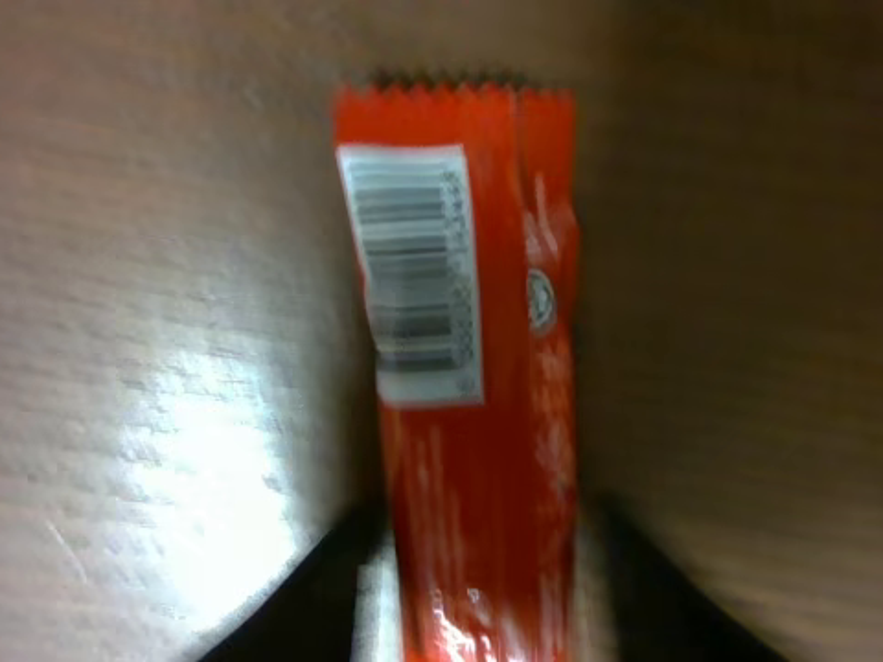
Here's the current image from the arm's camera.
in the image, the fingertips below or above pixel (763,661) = above
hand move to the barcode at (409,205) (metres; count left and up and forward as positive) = (0.007, 0.053, 0.007)
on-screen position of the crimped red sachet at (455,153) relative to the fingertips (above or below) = above
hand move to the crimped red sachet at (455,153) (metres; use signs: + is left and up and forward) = (0.001, 0.059, 0.009)
